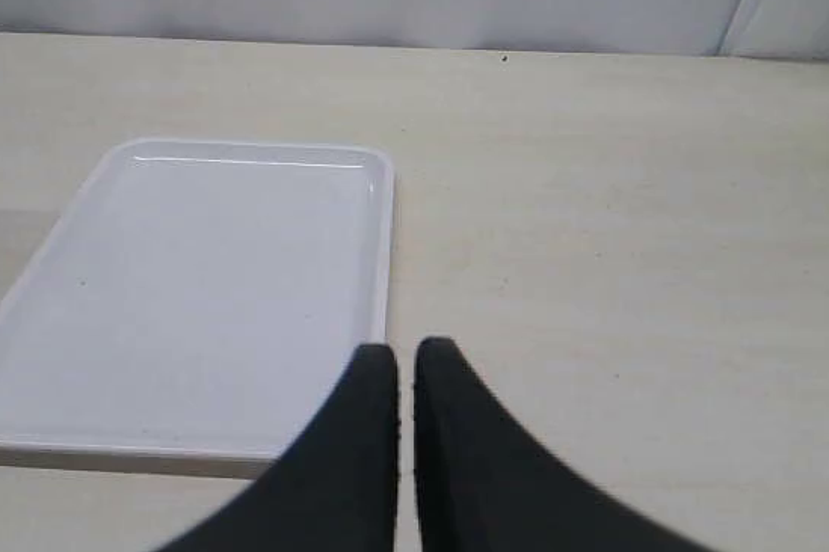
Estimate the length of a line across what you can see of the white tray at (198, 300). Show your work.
Physical span ≈ 20.1 cm
Edge pixels: (10, 292), (384, 308)
Span in the image = sqrt((384 - 10)^2 + (308 - 292)^2) = 374 px
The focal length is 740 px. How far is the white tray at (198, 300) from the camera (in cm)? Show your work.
Distance from the camera = focal length * physical span / span in the image = 740 * 20.1 / 374 = 39.8 cm
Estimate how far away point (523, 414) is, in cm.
35.8
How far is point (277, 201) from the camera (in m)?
0.495
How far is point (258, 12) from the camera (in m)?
0.719
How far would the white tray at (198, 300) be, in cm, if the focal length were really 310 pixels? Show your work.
Distance from the camera = focal length * physical span / span in the image = 310 * 20.1 / 374 = 16.7 cm
